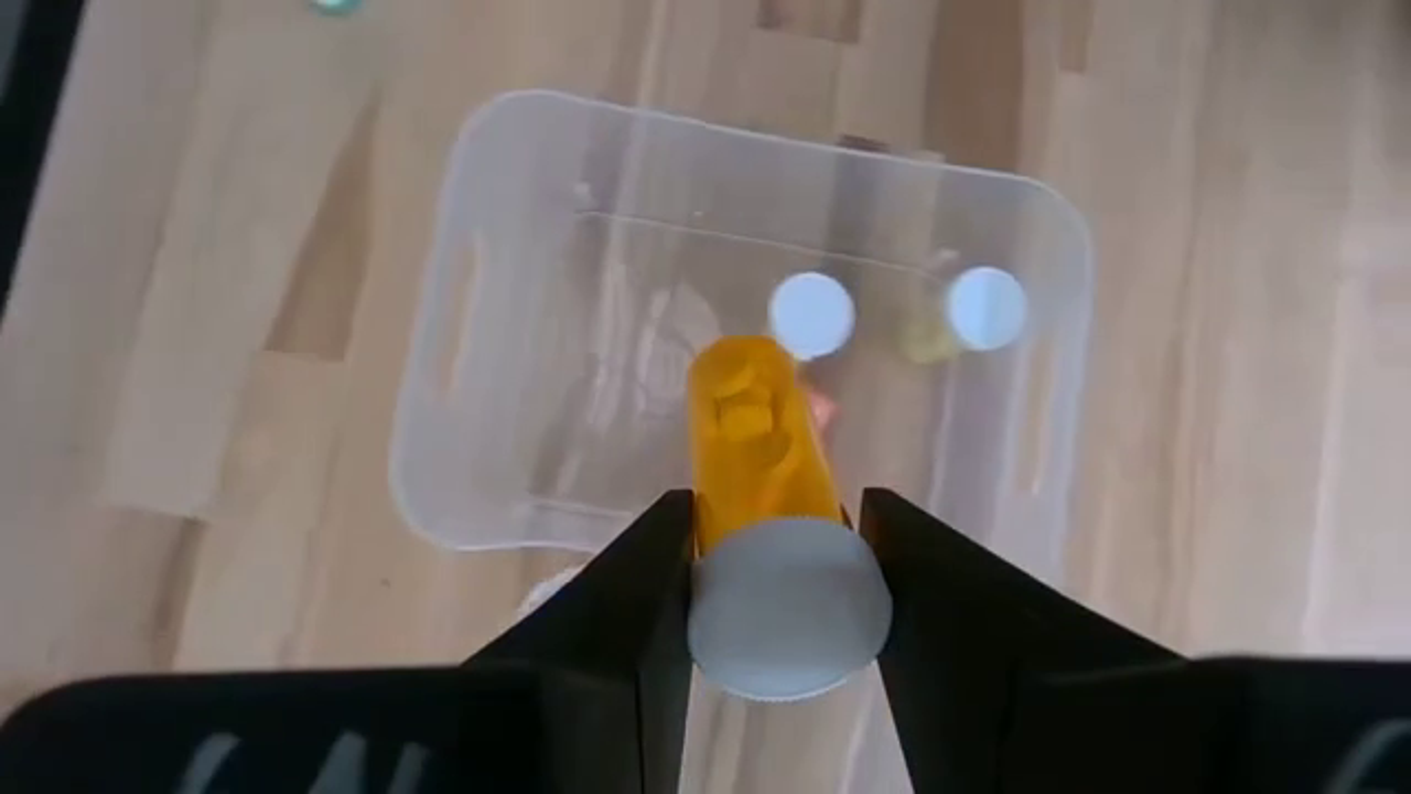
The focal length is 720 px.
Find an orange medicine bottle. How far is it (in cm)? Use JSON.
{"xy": [759, 442], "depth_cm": 10.7}
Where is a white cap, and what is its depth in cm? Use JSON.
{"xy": [790, 607], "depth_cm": 8.8}
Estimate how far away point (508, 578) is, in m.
0.274
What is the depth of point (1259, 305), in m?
0.296
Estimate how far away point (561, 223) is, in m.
0.285
